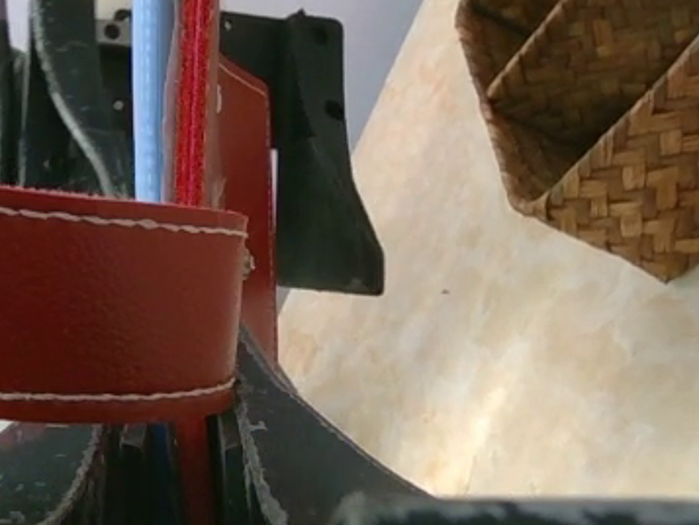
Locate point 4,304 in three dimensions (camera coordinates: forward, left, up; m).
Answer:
(0.070, 0.030, -0.004)

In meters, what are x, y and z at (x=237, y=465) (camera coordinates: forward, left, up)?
(0.084, 0.011, -0.020)

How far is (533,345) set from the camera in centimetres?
45.4

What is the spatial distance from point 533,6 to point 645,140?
19.4cm

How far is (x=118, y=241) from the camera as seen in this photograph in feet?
0.248

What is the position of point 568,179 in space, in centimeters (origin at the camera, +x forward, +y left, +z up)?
(34.2, -8.2, 3.2)

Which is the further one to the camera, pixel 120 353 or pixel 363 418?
pixel 363 418

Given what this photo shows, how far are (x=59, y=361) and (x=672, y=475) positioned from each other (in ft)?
1.064

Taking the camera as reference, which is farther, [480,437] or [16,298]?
[480,437]

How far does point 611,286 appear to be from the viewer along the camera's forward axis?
0.421 m

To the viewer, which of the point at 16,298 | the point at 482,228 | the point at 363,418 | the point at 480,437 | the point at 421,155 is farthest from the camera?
the point at 421,155

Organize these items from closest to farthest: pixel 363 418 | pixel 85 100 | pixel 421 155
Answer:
1. pixel 85 100
2. pixel 363 418
3. pixel 421 155

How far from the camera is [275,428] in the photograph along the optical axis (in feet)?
0.303

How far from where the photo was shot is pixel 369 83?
821 millimetres

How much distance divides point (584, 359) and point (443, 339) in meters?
0.125

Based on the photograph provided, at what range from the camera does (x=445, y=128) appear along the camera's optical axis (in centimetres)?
63.6

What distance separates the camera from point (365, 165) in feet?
2.453

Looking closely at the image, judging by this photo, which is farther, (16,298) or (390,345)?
(390,345)

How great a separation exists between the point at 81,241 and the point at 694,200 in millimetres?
319

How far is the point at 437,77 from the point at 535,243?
0.240 metres

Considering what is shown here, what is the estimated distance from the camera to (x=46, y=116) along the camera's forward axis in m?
0.272

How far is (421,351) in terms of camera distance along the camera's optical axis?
0.550m

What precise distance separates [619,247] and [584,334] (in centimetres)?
6.8
